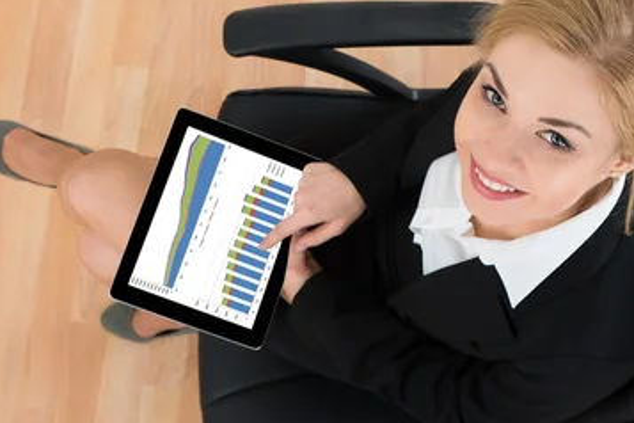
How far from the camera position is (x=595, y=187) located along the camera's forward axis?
1106 mm

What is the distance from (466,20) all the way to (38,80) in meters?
1.12

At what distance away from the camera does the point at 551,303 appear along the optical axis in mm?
1122

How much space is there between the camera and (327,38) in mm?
1300

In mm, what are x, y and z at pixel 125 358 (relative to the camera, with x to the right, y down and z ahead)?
(-393, 301, 1962)

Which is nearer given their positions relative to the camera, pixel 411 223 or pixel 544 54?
pixel 544 54

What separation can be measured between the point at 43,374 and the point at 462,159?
118cm

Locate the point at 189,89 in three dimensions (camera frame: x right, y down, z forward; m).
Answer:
(-0.28, -0.26, 2.07)

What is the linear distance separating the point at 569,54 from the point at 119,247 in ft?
2.78

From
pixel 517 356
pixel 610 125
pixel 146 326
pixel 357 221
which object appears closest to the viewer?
pixel 610 125

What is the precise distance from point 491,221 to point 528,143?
0.47 feet

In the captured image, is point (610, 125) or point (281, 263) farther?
point (281, 263)

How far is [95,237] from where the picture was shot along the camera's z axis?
1608 mm

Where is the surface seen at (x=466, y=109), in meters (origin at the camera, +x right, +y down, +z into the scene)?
(0.17, -0.12, 1.07)

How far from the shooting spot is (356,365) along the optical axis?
128cm

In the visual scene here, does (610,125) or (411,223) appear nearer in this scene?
(610,125)

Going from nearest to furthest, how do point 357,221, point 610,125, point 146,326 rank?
point 610,125 < point 357,221 < point 146,326

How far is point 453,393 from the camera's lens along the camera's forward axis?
1.24 metres

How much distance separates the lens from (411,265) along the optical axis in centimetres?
131

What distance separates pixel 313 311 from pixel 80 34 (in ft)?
3.48

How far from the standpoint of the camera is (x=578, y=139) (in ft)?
3.18

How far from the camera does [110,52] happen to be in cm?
209

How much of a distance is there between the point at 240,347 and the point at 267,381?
0.06 meters
